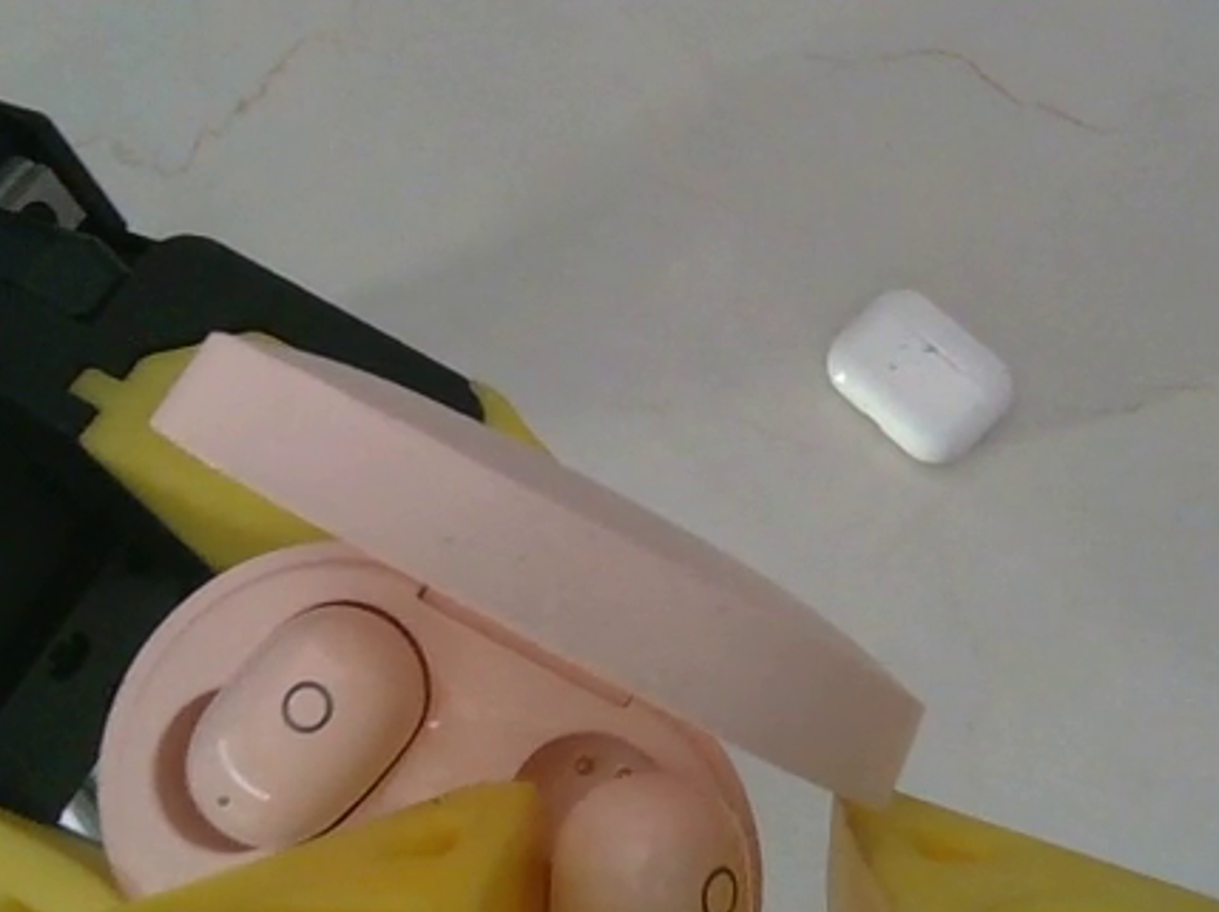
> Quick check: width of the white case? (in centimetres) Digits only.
5.8
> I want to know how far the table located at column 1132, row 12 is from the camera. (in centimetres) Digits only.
42.1
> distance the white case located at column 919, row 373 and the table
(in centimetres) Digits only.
17.5
